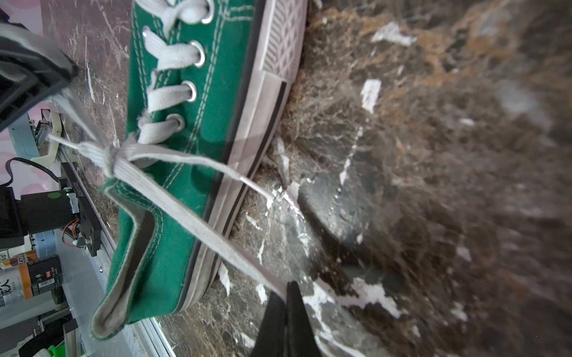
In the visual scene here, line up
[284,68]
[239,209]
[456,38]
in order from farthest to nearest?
[239,209]
[284,68]
[456,38]

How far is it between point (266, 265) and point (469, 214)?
0.329 ft

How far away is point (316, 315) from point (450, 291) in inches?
2.50

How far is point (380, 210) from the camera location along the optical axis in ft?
0.270

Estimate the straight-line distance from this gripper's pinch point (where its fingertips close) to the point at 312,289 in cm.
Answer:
2.0

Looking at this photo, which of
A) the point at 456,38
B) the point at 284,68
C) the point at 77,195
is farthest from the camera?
the point at 77,195

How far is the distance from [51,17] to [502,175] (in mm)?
595

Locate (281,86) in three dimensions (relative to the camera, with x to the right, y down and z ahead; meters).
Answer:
(-0.002, -0.039, 0.089)

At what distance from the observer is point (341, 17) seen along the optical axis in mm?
81

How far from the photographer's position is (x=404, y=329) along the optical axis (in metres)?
0.083

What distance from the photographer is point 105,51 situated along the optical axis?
0.224 m

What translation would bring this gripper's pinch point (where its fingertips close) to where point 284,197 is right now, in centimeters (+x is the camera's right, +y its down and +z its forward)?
(0.1, -4.1, 1.5)

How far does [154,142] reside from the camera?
99 millimetres

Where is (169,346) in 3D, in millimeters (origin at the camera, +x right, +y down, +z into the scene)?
(-134, 181, 230)

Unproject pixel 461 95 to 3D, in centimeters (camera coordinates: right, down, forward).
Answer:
(5.7, -2.5, 6.4)

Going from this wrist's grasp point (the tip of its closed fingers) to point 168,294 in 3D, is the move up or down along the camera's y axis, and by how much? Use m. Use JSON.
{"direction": "down", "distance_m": 0.021}

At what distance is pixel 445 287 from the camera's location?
0.073 m

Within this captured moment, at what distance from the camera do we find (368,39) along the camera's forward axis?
7.7cm

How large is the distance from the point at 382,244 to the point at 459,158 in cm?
4.0

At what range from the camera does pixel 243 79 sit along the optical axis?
0.268 ft

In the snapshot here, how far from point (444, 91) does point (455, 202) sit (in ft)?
0.115

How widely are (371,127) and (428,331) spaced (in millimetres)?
78

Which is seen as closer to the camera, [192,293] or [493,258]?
[493,258]

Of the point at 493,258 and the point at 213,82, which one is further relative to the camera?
the point at 213,82

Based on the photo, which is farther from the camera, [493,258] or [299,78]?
[299,78]

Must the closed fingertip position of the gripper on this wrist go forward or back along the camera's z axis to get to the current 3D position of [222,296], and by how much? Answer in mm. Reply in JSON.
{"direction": "forward", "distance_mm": 62}

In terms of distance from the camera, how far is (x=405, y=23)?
0.070 m
